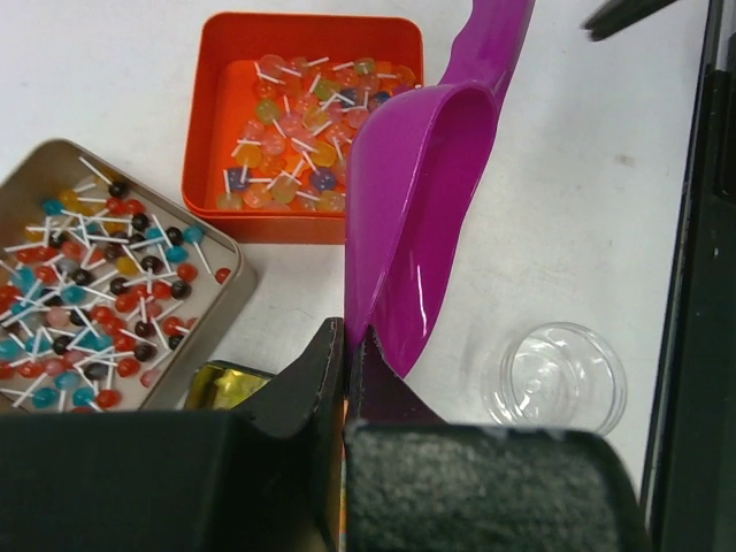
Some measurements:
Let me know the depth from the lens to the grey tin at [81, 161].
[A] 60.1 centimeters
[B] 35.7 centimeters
B
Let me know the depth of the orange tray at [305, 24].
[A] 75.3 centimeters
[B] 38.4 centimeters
B
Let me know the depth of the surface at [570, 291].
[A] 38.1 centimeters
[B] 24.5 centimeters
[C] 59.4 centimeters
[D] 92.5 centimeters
A
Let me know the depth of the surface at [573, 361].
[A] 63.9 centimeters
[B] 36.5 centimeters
B
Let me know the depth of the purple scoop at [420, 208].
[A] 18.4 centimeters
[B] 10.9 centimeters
A
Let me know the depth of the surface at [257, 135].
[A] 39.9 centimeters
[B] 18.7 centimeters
A
